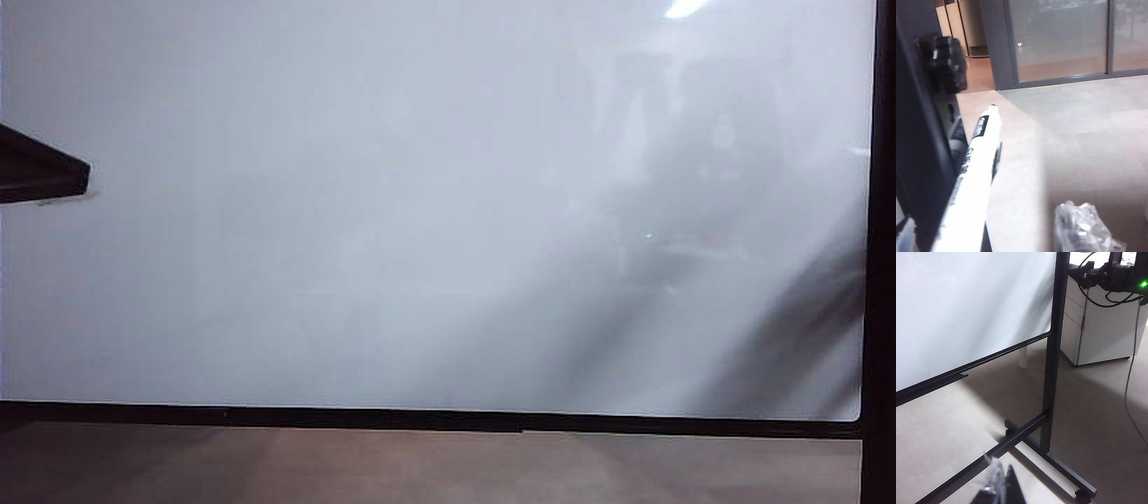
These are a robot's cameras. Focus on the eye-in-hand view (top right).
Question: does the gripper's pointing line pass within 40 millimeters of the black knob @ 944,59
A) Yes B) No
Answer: B) No

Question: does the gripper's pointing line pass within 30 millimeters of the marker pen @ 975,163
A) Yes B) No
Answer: A) Yes

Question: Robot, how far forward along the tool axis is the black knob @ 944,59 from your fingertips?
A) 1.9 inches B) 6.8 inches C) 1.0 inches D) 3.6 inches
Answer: C) 1.0 inches

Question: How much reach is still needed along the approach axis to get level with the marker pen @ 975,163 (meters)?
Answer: 0.021 meters

